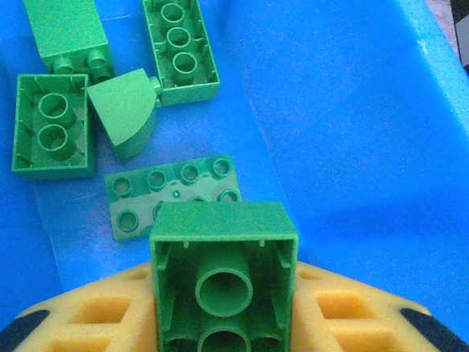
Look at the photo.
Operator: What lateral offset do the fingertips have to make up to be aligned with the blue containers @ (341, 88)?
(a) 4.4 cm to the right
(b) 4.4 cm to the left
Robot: a
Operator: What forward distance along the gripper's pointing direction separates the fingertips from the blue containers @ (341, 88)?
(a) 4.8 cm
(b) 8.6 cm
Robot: a
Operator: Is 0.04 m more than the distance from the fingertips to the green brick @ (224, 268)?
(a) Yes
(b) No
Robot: a
